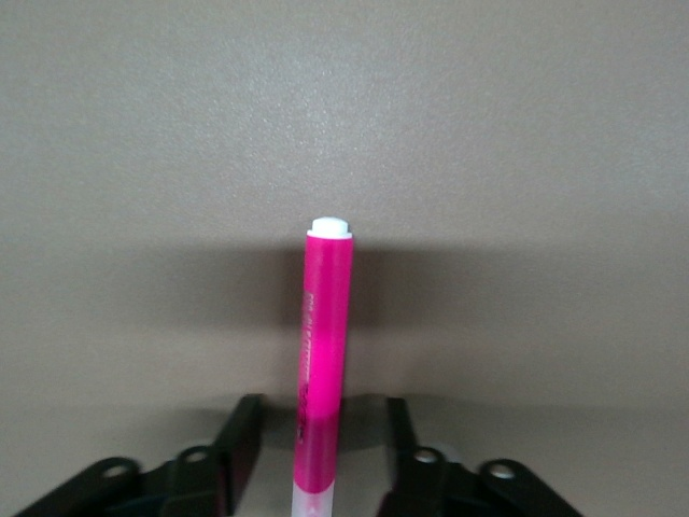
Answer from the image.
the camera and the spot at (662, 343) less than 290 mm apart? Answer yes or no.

Yes

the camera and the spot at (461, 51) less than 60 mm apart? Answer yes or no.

No

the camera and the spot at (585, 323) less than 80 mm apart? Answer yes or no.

No

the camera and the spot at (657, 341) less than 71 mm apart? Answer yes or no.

No

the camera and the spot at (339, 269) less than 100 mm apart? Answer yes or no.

No

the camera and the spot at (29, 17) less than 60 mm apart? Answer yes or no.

No

